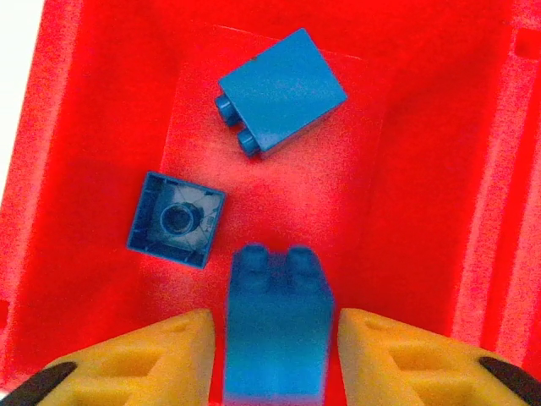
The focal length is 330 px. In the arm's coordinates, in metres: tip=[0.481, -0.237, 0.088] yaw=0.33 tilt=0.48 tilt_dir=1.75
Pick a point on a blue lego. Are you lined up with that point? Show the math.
Blue lego: at (278, 326)
Going straight down, the gripper lands at: (276, 326)
Error right in the image ≈ 0.001 m
Error up in the image ≈ 0.002 m
Image right, in the arm's axes = (cos(yaw), sin(yaw)) = (cos(0.33), sin(0.33)) = (0.946, 0.324)
Image up, in the arm's axes = (-sin(yaw), cos(yaw)) = (-0.324, 0.946)
Move = error right * image right + error up * image up = 0.001 * (0.946, 0.324) + 0.002 * (-0.324, 0.946) = (0.000, 0.002) m
Target = tip + move = (0.481, -0.237) + (0.000, 0.002) = (0.481, -0.235) m
Length of the move = sqrt(0.000^2 + 0.002^2) = 0.002 m
Lined up (within 0.02 m)? 0.002 < 0.02, so yes
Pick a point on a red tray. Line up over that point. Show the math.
Red tray: at (406, 169)
Going straight down, the gripper lands at: (276, 326)
Error right in the image ≈ 0.051 m
Error up in the image ≈ 0.047 m
Image right, in the arm's axes = (cos(yaw), sin(yaw)) = (cos(0.33), sin(0.33)) = (0.946, 0.324)
Image up, in the arm's axes = (-sin(yaw), cos(yaw)) = (-0.324, 0.946)
Move = error right * image right + error up * image up = 0.051 * (0.946, 0.324) + 0.047 * (-0.324, 0.946) = (0.033, 0.061) m
Target = tip + move = (0.481, -0.237) + (0.033, 0.061) = (0.514, -0.176) m
Length of the move = sqrt(0.033^2 + 0.061^2) = 0.069 m
Lined up already (within 0.02 m)? 0.069 >= 0.02, so no
